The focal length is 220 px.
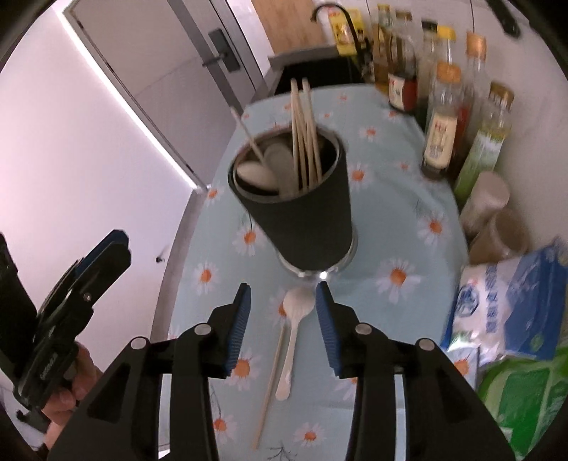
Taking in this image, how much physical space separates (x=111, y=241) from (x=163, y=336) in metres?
1.565

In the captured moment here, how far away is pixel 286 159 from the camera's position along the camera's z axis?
22.7 centimetres

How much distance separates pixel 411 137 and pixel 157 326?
1.775m

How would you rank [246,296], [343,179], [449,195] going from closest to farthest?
[246,296], [343,179], [449,195]

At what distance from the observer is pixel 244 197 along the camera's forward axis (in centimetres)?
17.0

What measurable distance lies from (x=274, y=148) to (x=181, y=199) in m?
1.755

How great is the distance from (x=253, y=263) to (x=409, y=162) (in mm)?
325

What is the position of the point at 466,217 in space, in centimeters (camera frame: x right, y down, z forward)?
(26.1, -2.5, 22.5)

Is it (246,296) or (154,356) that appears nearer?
(154,356)

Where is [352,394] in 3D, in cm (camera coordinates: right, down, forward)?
(8.4, 19.1, 19.9)

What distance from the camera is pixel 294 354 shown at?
24.6 centimetres

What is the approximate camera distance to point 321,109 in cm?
48.6

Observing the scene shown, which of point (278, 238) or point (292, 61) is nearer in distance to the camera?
point (278, 238)

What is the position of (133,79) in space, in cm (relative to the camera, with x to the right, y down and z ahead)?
(-94.6, -99.0, 86.9)

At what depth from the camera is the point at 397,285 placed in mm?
248

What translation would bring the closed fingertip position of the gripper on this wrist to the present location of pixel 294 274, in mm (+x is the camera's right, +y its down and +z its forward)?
(16, 18, 173)

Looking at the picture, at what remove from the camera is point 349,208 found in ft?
0.736

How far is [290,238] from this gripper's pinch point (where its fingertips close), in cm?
8.8

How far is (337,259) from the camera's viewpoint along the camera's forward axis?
10.72 inches

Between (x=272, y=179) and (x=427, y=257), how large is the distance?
22.9 centimetres

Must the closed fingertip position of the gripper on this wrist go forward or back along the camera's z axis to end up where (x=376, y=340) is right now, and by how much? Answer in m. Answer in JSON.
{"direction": "back", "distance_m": 0.060}

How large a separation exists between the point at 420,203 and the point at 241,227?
0.301 m

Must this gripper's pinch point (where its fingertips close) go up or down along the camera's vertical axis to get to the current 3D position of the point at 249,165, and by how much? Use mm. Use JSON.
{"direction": "up", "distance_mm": 103}

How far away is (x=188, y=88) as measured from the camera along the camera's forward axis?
1001 mm

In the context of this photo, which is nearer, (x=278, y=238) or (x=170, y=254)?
(x=278, y=238)

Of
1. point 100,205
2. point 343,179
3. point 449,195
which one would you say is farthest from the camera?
point 100,205

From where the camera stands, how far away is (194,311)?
321 mm
